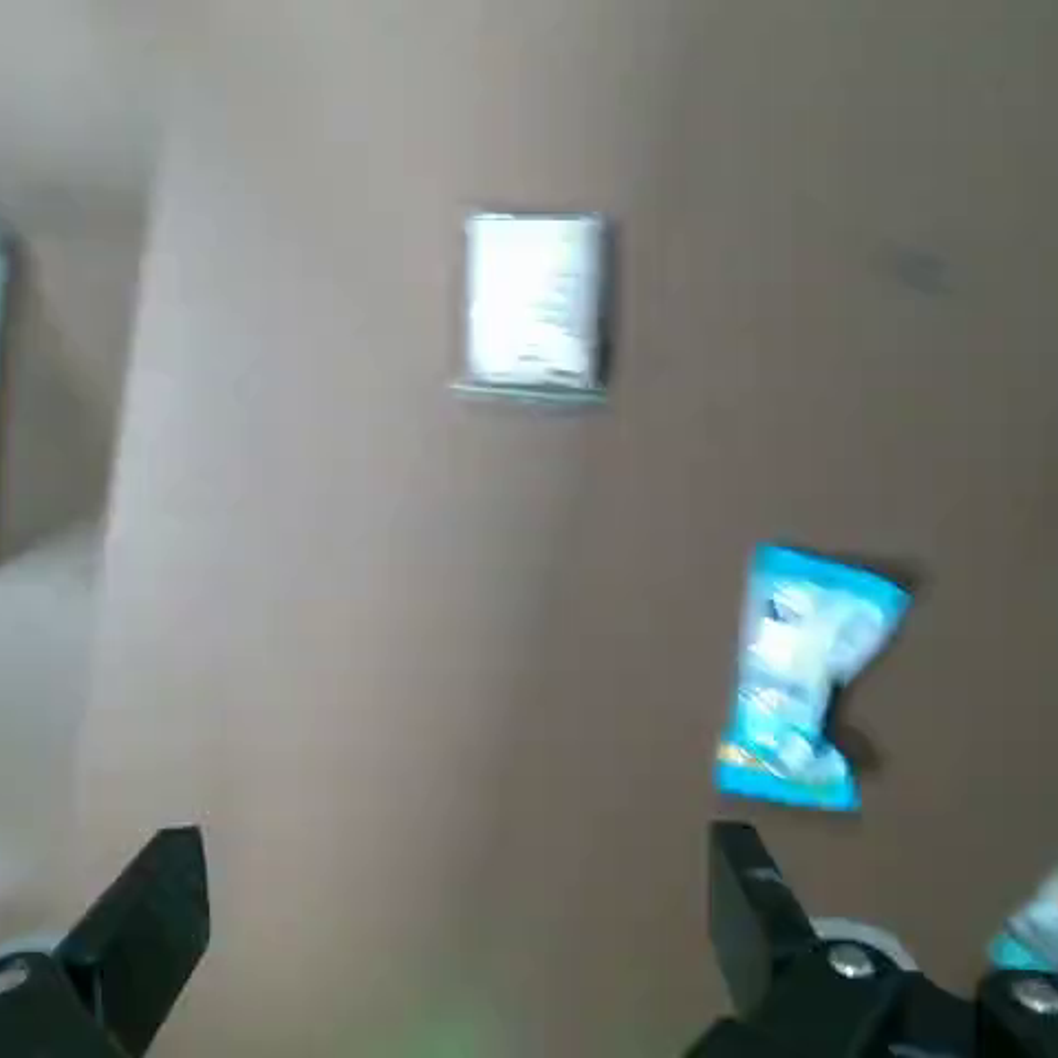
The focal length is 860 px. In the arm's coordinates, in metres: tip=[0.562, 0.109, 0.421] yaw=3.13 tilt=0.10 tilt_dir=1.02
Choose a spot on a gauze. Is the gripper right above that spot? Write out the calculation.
Gauze: at (536, 303)
Going straight down, the gripper lands at: (533, 488)
Gap right in the picture: about 0.003 m
Gap up in the picture: about 0.117 m
Picture right, in the arm's axes = (cos(yaw), sin(yaw)) = (cos(3.13), sin(3.13)) = (-1.000, 0.012)
Picture up, in the arm's axes = (-sin(yaw), cos(yaw)) = (-0.012, -1.000)
Move = gap right * picture right + gap up * picture up = 0.003 * (-1.000, 0.012) + 0.117 * (-0.012, -1.000) = (-0.004, -0.117) m
Target = tip + move = (0.562, 0.109) + (-0.004, -0.117) = (0.558, -0.008) m
Distance to move = sqrt((-0.004)^2 + (-0.117)^2) = 0.117 m
Lined up (within 0.02 m)? 0.117 >= 0.02, so no
